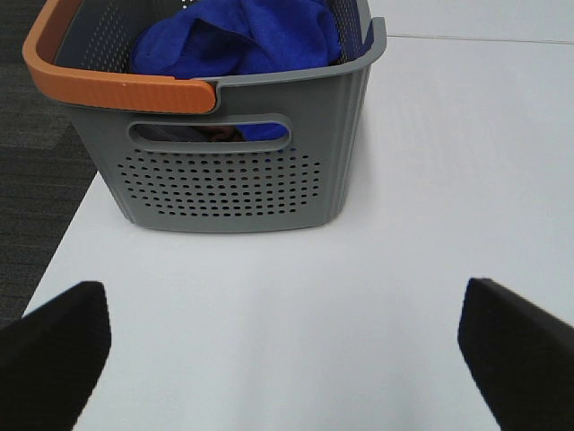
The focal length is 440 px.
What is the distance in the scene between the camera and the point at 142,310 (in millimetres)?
397

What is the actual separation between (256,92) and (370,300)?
214 millimetres

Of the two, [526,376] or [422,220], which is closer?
[526,376]

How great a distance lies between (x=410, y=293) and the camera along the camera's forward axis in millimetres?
402

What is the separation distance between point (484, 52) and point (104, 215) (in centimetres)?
56.6

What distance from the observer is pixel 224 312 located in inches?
15.50

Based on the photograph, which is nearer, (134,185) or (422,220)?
(134,185)

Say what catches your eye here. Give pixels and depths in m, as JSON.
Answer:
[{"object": "towel", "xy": [241, 36], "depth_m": 0.492}, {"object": "grey basket", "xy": [232, 184], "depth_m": 0.380}]

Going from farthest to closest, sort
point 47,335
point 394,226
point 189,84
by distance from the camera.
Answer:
point 394,226, point 189,84, point 47,335

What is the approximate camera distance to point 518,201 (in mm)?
469

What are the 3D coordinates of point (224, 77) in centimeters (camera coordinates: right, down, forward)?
(-4.0, -7.8, 29.3)

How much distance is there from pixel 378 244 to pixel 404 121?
0.194 meters

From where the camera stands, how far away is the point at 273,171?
36.9cm

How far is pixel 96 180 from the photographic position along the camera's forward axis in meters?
0.502

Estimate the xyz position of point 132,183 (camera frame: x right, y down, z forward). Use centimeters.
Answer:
(-13.4, -1.1, 38.9)

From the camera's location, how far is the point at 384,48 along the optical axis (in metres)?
0.312

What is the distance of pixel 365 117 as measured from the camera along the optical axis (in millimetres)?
565

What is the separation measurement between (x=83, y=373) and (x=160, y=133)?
0.331 metres
